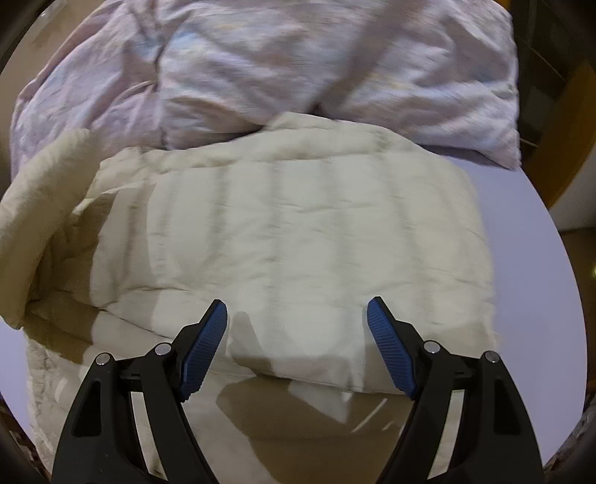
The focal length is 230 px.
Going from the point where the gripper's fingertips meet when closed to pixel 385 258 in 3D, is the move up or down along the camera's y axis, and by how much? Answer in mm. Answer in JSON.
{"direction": "up", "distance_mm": 26}

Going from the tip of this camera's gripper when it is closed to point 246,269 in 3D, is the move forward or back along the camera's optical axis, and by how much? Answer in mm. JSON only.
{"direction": "forward", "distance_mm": 24}

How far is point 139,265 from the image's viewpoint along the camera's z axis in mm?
157

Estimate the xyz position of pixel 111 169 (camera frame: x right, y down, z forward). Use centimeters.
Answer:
(-23.4, -9.1, 21.0)

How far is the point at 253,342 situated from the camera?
5.04 inches

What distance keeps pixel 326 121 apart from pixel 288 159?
0.211ft

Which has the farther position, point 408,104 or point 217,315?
point 408,104

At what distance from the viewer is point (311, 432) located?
0.098 meters

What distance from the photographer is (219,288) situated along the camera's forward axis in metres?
0.150

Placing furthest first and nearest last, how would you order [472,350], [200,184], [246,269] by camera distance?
1. [200,184]
2. [246,269]
3. [472,350]

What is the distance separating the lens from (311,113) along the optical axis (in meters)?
0.247

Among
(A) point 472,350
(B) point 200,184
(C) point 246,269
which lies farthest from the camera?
(B) point 200,184

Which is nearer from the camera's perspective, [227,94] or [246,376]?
[246,376]

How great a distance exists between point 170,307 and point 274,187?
124 millimetres

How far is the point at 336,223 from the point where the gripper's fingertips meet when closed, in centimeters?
6.1

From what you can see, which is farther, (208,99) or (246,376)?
(208,99)

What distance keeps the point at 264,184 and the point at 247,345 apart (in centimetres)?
12.4

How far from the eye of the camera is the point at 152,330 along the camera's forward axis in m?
0.133

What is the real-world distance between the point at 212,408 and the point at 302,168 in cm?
19.2

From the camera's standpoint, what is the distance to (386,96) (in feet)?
0.692

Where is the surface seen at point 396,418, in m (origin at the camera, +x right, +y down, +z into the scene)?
(0.059, 0.105, 0.097)

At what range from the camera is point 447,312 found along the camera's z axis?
0.109m

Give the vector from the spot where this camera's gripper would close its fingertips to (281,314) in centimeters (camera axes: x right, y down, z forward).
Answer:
(-1.1, 0.7, 0.6)

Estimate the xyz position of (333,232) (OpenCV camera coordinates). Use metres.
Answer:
(0.024, -0.006, 0.154)

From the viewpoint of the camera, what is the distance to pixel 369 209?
15.6cm

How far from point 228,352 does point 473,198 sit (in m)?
0.210

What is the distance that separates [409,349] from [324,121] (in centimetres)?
21.8
